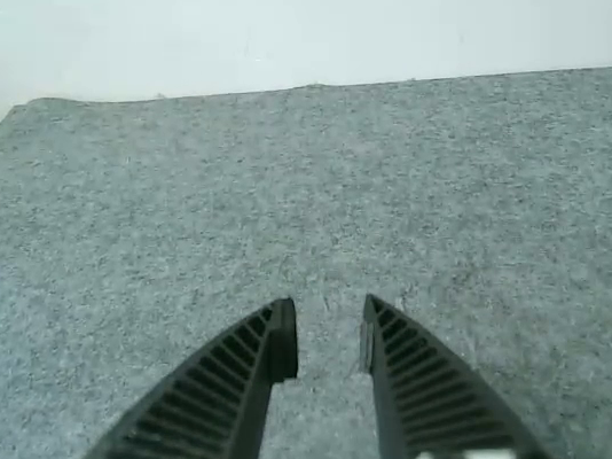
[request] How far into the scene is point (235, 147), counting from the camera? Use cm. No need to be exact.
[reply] Estimated at 42 cm.
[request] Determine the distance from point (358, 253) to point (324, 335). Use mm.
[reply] roughly 64 mm
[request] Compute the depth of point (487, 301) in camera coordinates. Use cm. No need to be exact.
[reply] Point (487, 301) sits about 32 cm away.
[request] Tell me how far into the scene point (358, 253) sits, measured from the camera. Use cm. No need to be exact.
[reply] It's 35 cm away.
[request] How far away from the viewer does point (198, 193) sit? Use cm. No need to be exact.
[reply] Depth: 39 cm.
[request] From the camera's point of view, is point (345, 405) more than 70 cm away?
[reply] nope
